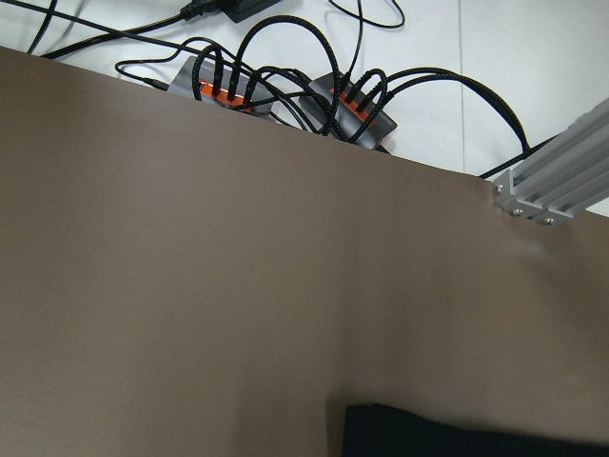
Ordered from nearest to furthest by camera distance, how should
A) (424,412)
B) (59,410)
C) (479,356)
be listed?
(59,410), (424,412), (479,356)

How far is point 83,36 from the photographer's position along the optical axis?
449 mm

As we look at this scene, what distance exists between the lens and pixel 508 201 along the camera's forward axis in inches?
15.62

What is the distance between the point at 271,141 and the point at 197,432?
0.228m

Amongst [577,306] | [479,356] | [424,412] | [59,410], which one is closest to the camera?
[59,410]

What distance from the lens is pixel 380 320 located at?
33.6 centimetres

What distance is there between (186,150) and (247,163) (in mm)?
49

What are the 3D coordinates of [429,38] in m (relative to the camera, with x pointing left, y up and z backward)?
(-0.171, 0.264, -0.606)

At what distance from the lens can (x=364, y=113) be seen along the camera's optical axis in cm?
47.8

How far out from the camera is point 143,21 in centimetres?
47.9

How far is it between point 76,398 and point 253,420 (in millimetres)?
108

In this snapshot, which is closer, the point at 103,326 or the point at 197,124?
the point at 103,326

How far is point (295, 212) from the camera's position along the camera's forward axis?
0.354 meters

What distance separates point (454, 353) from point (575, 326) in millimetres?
127

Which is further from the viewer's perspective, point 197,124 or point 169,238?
point 197,124

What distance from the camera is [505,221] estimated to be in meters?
0.407

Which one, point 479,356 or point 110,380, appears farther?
point 479,356

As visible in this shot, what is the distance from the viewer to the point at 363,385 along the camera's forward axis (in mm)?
313

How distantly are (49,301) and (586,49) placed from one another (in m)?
0.814

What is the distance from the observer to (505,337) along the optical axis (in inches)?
14.17

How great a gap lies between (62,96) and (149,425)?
25.0cm

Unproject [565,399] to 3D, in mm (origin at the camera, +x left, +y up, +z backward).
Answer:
(-208, -134, -352)

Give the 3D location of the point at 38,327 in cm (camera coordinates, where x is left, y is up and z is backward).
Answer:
(16.5, -5.9, -27.3)
